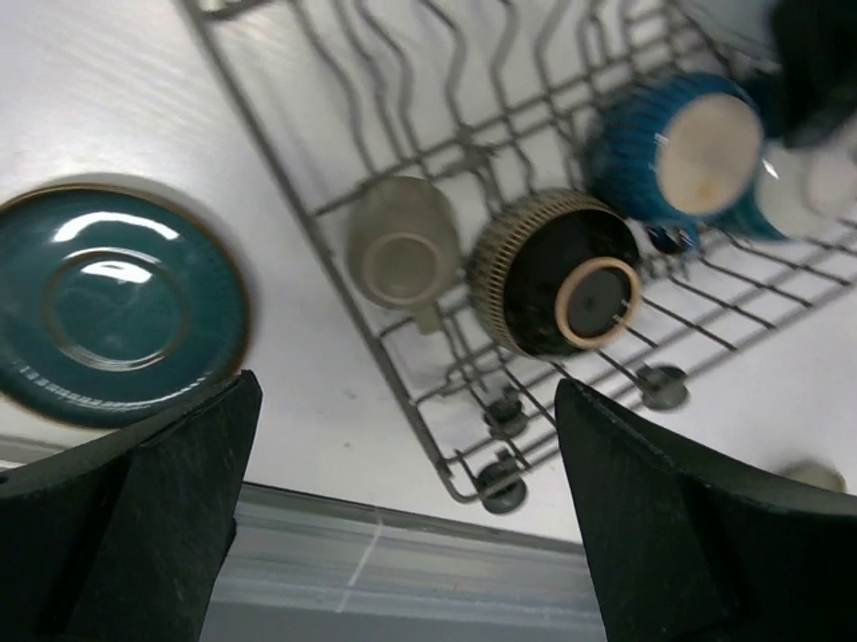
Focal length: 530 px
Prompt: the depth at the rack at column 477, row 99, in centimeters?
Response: 30.0

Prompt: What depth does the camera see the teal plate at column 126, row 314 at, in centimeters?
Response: 28.3

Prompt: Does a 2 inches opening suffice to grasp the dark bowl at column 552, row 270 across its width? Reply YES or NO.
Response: NO

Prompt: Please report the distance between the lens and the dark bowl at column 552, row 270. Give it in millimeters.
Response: 290

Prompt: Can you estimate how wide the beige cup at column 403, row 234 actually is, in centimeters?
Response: 5.8

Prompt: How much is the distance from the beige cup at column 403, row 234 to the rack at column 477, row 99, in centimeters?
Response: 10.4

